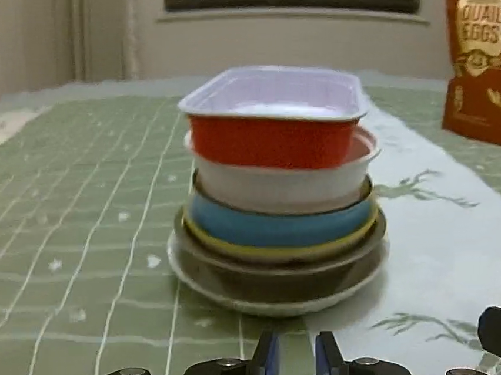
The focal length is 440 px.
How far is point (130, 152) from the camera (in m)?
0.662
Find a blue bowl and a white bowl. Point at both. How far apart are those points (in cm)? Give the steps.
Blue bowl: at (233, 226), depth ~ 29.5 cm
White bowl: at (250, 189), depth ~ 28.3 cm
Gap across the image ~ 2.7 cm
Depth gap = 29.5 - 28.3 = 1.2 cm
Distance = sqrt(gap across the image**2 + depth gap**2) = sqrt(2.7**2 + 1.2**2) = 3.0 cm
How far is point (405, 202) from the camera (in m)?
0.505
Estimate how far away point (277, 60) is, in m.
2.196
